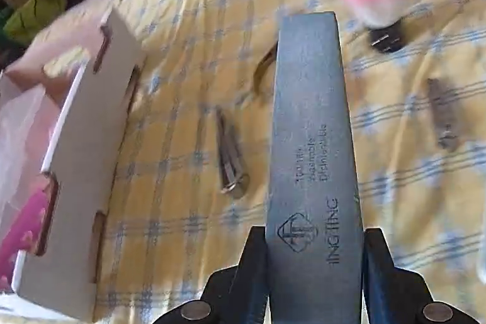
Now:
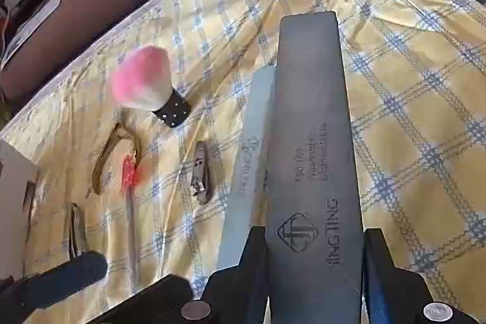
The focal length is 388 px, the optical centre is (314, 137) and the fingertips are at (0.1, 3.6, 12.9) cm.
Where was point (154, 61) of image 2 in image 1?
out of view
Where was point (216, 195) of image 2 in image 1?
[466, 145]
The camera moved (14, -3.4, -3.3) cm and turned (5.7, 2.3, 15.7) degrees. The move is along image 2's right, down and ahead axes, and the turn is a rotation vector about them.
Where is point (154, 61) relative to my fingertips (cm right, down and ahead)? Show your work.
In image 1: out of view, so can't triangulate
Estimated depth ≈ 26.2 cm
Right of the camera ≈ -11.7 cm
Down from the camera ≈ -5.5 cm
From the fingertips = (right, down, depth) - fingertips = (-11.7, -5.5, 26.2) - (0.1, 3.6, 12.9) = (-11.8, -9.1, 13.3) cm
Would closing now pinch that exact spot? no
